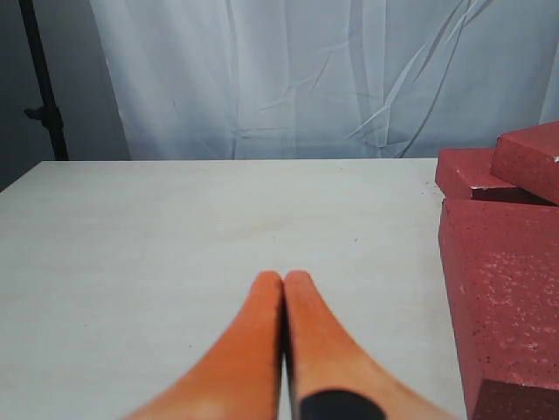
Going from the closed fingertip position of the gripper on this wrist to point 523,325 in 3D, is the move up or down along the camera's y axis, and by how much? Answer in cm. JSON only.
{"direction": "down", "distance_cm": 6.1}

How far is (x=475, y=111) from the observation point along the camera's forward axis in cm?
69.8

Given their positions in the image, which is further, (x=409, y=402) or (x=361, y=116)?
(x=361, y=116)

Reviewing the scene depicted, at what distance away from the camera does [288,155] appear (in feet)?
2.451

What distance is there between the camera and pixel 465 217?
0.432m

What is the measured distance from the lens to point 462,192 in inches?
20.27

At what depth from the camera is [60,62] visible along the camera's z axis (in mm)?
714

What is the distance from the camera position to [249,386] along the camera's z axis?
0.066 meters

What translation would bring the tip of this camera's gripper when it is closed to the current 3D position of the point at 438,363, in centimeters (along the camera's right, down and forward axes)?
(12.2, 10.2, 21.8)

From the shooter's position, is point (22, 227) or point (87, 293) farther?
point (22, 227)

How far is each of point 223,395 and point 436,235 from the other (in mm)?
471

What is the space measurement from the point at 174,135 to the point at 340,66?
0.300 m

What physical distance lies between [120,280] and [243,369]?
401mm

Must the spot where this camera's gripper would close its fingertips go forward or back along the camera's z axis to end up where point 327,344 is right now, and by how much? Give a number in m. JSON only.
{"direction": "back", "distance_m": 0.040}

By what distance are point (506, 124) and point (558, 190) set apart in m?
0.295

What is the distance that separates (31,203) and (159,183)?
6.64 inches

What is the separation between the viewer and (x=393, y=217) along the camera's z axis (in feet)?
1.742

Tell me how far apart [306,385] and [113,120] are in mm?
760

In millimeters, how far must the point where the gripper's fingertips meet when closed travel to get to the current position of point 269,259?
344

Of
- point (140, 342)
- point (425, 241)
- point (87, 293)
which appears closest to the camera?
point (140, 342)

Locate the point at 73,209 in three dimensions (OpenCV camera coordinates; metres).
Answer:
(-0.268, 0.025, 0.568)

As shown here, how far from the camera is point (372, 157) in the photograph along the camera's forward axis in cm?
74.2

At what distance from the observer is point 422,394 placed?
1.031ft

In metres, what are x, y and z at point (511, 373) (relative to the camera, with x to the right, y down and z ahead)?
(0.140, 0.110, 0.262)

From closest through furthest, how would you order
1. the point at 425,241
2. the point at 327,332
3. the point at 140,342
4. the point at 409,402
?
the point at 409,402
the point at 327,332
the point at 140,342
the point at 425,241

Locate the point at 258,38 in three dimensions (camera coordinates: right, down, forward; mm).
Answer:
(-31, -232, 663)

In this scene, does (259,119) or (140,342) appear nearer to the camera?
(140,342)
